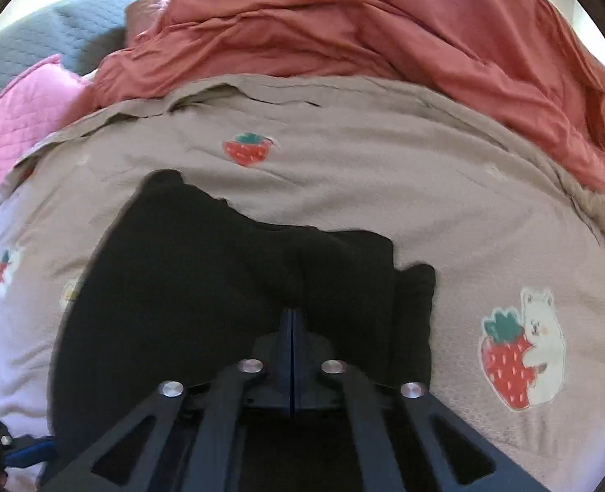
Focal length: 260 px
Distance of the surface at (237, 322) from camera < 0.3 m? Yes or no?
Yes.
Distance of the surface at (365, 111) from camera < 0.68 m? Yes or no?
Yes.
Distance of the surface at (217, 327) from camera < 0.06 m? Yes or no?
No.
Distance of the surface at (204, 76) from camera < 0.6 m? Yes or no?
Yes.
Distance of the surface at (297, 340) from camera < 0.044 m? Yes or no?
No.
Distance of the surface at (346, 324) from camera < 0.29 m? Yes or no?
Yes.
